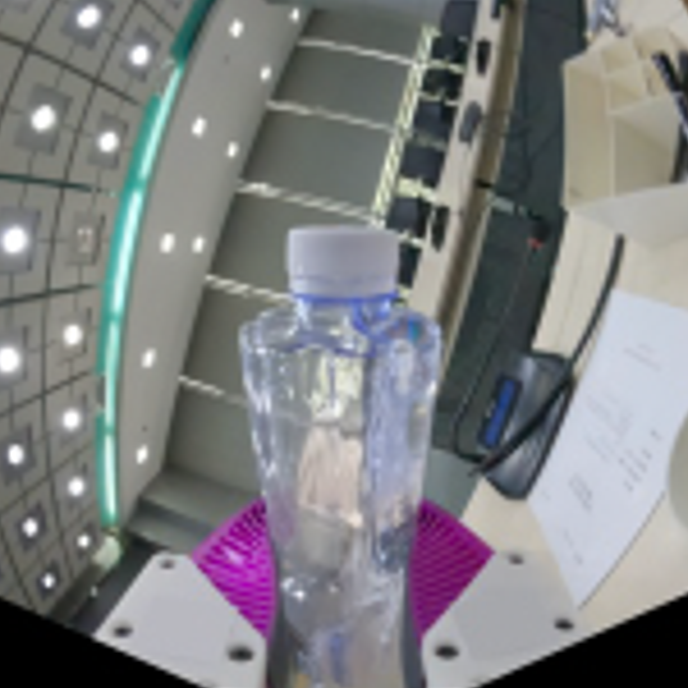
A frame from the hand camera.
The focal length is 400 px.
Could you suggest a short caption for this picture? Gripper holding a clear bottle in a meeting room
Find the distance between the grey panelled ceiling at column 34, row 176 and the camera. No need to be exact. 1.6 m.
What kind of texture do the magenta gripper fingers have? Fine parallel ridges
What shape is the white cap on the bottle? It is a short cylinder with a flat top.
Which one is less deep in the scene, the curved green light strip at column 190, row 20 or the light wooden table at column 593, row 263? The light wooden table.
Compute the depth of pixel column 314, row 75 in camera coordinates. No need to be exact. 4.9 m.
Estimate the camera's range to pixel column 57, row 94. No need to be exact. 1.5 m.
